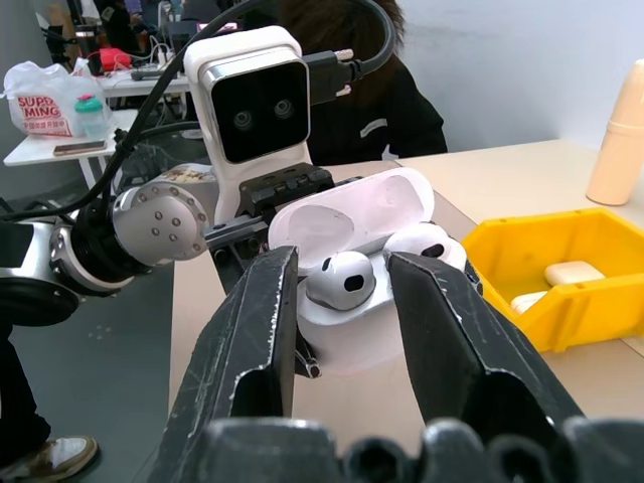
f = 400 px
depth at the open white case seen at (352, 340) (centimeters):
11.1
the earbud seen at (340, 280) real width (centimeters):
1.8
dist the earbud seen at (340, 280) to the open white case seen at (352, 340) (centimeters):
1.8
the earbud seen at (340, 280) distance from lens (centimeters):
10.6
